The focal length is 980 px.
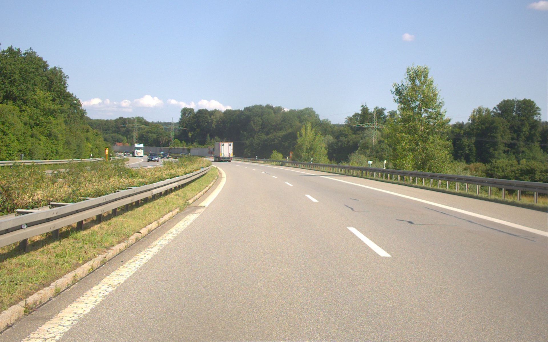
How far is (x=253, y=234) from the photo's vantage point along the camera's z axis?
18.4 metres

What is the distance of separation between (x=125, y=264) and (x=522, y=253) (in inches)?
241

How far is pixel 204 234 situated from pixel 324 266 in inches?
218

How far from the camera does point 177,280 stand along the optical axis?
11704 mm

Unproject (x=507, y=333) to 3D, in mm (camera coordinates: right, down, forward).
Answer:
(2011, 1415, 8368)

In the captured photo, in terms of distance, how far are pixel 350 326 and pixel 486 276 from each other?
419 cm

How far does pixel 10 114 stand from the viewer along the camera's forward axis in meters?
74.6

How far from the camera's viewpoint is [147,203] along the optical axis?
2483cm

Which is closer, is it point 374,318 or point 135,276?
point 374,318

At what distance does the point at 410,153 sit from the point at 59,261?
66.3m

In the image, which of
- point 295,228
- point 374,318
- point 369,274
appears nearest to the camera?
point 374,318

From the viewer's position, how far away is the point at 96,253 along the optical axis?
1343 cm

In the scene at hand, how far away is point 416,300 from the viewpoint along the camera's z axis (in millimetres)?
10134

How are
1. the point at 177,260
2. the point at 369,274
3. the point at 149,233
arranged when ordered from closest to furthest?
the point at 369,274, the point at 177,260, the point at 149,233

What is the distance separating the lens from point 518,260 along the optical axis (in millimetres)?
14098

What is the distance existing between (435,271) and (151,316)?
16.0 ft

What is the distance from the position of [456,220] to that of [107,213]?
837cm

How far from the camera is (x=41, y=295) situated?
9.85 metres

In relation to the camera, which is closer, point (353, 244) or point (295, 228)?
point (353, 244)

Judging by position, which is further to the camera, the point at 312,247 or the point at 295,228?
the point at 295,228

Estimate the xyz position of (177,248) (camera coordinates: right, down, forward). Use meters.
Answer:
(-1.52, 1.29, 15.58)

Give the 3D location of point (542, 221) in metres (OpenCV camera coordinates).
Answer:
(6.14, 1.23, 22.24)

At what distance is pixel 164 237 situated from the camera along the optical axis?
693 inches
